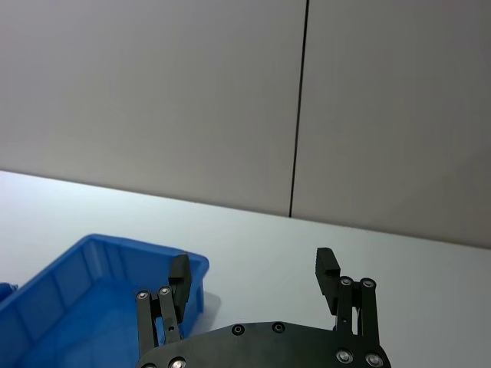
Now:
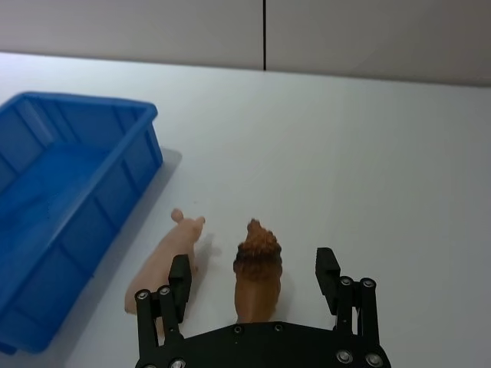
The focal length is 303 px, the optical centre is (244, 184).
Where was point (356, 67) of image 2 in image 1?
[372, 221]
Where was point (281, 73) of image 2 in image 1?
[306, 221]
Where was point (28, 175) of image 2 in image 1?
[76, 311]
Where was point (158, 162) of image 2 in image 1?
[201, 308]
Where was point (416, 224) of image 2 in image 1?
out of view
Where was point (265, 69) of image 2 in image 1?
[290, 215]
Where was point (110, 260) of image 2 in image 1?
out of view
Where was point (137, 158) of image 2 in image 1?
[189, 308]
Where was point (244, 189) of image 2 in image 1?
hidden
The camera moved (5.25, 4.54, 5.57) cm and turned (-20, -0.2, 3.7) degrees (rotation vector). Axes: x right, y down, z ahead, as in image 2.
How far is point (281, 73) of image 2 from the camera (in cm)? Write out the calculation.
Same point in image 1: (306, 221)
Lens distortion: small
Without the rotation = (306, 221) rotated by (20, 0.2, -3.7) degrees = (307, 110)
Parallax in y = 110 - 73 = 37 px
Pixels from centre = 110 - 184 = -74 px
Depth = (focal length * move down - pixels from centre * move ahead) / parallax = (303 * 4.54 - (-74) * 5.57) / 37 = (1375.62 - (-412.18)) / 37 = 1787.8 / 37 = 48.3 cm
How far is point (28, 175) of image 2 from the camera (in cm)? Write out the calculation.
Same point in image 1: (76, 311)
Lens distortion: small
Without the rotation = (76, 311) rotated by (20, 0.2, -3.7) degrees = (96, 208)
Parallax in x = 96 - 28 = 68 px
Pixels from centre = 96 - 244 = -148 px
Depth = (focal length * move right - pixels from centre * move ahead) / parallax = (303 * 5.25 - (-148) * 5.57) / 68 = (1590.75 - (-824.36)) / 68 = 2415.11 / 68 = 35.5 cm
